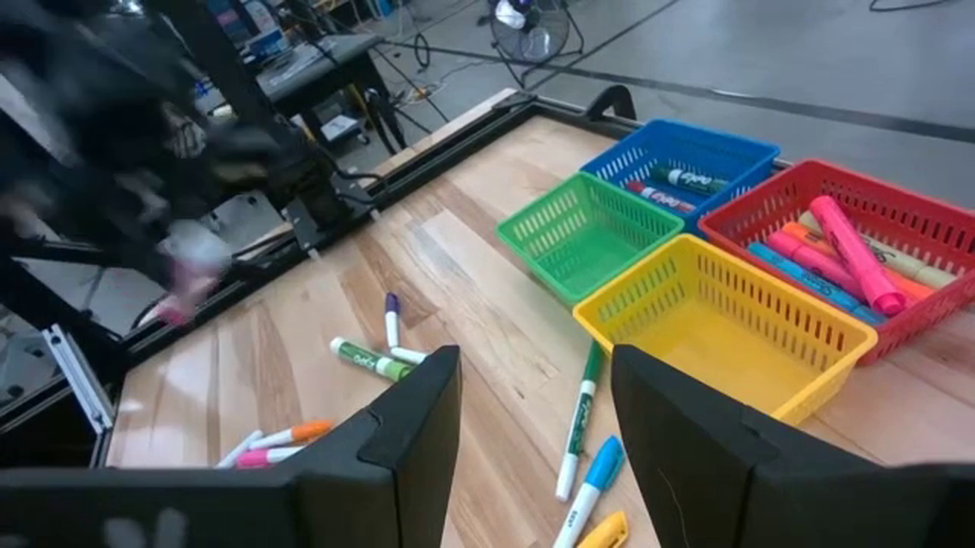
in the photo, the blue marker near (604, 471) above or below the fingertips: below
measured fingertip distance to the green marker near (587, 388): 28 cm
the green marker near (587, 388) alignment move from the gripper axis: right: 6 cm, then down: 15 cm
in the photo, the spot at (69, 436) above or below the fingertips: below
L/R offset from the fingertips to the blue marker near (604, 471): right: 6 cm
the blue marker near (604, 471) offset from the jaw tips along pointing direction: 16 cm
